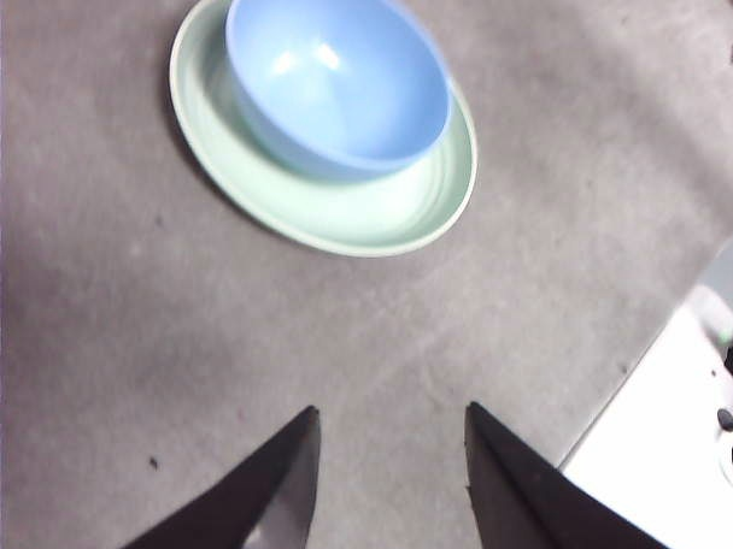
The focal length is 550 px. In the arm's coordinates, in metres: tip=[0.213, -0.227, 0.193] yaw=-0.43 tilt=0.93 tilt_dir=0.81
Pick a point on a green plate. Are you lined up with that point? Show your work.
Green plate: at (394, 213)
Where the gripper would land if lowered vertically: (251, 511)
Error right in the picture ≈ 0.070 m
Error up in the picture ≈ 0.191 m
Picture right, in the arm's axes = (cos(yaw), sin(yaw)) = (cos(-0.43), sin(-0.43)) = (0.909, -0.417)
Picture up, in the arm's axes = (-sin(yaw), cos(yaw)) = (0.417, 0.909)
Move = error right × picture right + error up × picture up = 0.070 × (0.909, -0.417) + 0.191 × (0.417, 0.909) = (0.143, 0.144) m
Target = tip + move = (0.213, -0.227) + (0.143, 0.144) = (0.356, -0.083) m
Length of the move = √(0.143² + 0.144²) = 0.203 m
Lined up (within 0.02 m)? 0.203 ≥ 0.02, so no
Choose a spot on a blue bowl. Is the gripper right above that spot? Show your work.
Blue bowl: at (344, 90)
Where the gripper would land if lowered vertically: (251, 511)
Error right in the picture ≈ 0.026 m
Error up in the picture ≈ 0.273 m
Picture right, in the arm's axes = (cos(yaw), sin(yaw)) = (cos(-0.43), sin(-0.43)) = (0.909, -0.417)
Picture up, in the arm's axes = (-sin(yaw), cos(yaw)) = (0.417, 0.909)
Move = error right × picture right + error up × picture up = 0.026 × (0.909, -0.417) + 0.273 × (0.417, 0.909) = (0.137, 0.237) m
Target = tip + move = (0.213, -0.227) + (0.137, 0.237) = (0.350, 0.010) m
Length of the move = √(0.137² + 0.237²) = 0.274 m
Lined up (within 0.02 m)? 0.274 ≥ 0.02, so no
